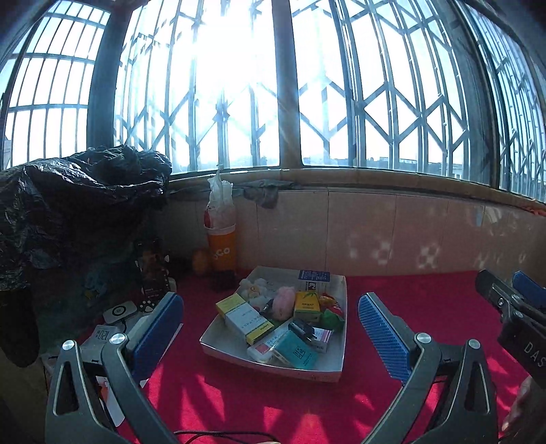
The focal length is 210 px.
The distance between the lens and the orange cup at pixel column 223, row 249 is 21.6 inches.
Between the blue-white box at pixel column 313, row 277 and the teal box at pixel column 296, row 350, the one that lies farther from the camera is the blue-white box.
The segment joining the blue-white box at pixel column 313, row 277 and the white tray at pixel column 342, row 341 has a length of 7.5 inches.
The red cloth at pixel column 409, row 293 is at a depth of 18.6 inches.
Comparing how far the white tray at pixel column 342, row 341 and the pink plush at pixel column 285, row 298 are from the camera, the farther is the pink plush.
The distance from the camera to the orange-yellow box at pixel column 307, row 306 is 15.6 inches.
